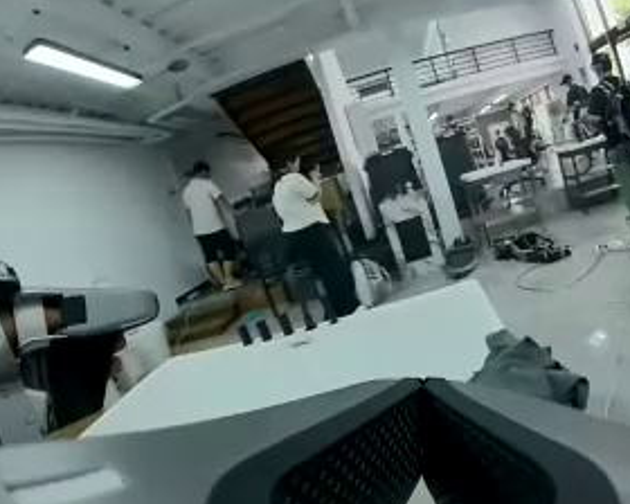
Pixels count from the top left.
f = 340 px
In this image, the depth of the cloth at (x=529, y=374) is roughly 55 centimetres.
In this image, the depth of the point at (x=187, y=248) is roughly 512 centimetres.
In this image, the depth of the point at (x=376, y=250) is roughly 351 centimetres.
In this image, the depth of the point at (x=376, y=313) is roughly 130 centimetres.
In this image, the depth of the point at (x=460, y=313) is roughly 104 centimetres.
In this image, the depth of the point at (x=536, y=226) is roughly 290 centimetres.
